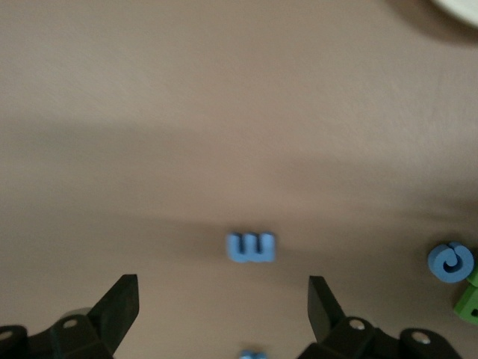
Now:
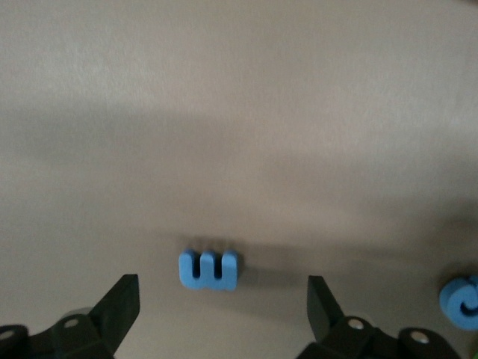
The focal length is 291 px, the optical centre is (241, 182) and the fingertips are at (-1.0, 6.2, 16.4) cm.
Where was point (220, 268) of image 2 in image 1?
[261, 245]
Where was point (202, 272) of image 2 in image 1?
[246, 249]
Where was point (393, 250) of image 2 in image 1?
[392, 225]
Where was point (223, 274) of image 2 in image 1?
[263, 250]
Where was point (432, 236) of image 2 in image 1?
[421, 212]
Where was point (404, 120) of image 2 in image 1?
[395, 126]
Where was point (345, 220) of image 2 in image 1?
[355, 204]
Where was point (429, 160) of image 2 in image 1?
[415, 155]
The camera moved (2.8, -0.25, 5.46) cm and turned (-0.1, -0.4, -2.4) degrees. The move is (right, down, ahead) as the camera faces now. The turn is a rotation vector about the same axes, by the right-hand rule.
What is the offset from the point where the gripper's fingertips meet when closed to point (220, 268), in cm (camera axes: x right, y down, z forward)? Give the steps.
Match in image 1: (261, 245)
Lens distortion: small
With the camera's turn undone = (261, 245) rotated by (0.1, 0.4, 2.4) degrees = (260, 245)
Shift in x = 260 - 220 = 40 px
Pixels from centre = 260 - 241 = 19 px
Depth = (focal length * move right - pixels from centre * move ahead) / shift = (291 * 2.8 - 19 * 5.46) / 40 = (814.8 - 103.74) / 40 = 711.06 / 40 = 17.8 cm
Right of the camera = (x - centre x) * depth / focal length = (220 - 241) * 17.8 / 291 = -1.3 cm
Down from the camera = (y - centre y) * depth / focal length = (268 - 182) * 17.8 / 291 = 5.3 cm
From the fingertips = (right, down, depth) - fingertips = (-1.3, 5.3, 17.8) - (-1.0, 6.2, 16.4) = (-0.3, -0.9, 1.4) cm
Is that point where the fingertips would close? maybe
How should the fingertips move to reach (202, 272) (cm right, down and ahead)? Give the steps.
Match in image 1: (246, 249)
Lens distortion: small
With the camera's turn undone = (246, 249) rotated by (0.1, 0.4, 2.4) degrees = (245, 249)
Shift in x = 245 - 202 = 43 px
Pixels from centre = 245 - 241 = 4 px
Depth = (focal length * move right - pixels from centre * move ahead) / shift = (291 * 2.8 - 4 * 5.46) / 43 = (814.8 - 21.84) / 43 = 792.96 / 43 = 18.4 cm
Right of the camera = (x - centre x) * depth / focal length = (202 - 241) * 18.4 / 291 = -2.5 cm
Down from the camera = (y - centre y) * depth / focal length = (272 - 182) * 18.4 / 291 = 5.7 cm
From the fingertips = (right, down, depth) - fingertips = (-2.5, 5.7, 18.4) - (-1.0, 6.2, 16.4) = (-1.5, -0.5, 2.0) cm
Is that point where the fingertips would close? no
